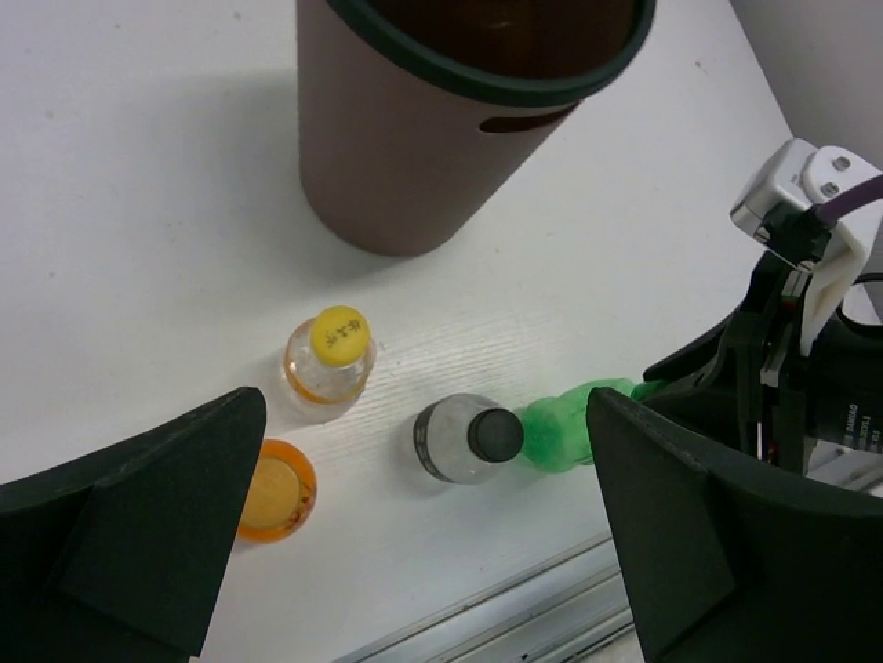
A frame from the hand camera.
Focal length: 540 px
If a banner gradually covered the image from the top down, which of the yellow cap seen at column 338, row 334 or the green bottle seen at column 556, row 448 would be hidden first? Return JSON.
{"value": "the yellow cap"}
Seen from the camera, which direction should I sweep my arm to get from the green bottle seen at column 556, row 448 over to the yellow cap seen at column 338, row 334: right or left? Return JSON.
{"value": "left"}
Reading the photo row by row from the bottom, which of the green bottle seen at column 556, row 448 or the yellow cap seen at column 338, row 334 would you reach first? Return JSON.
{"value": "the green bottle"}
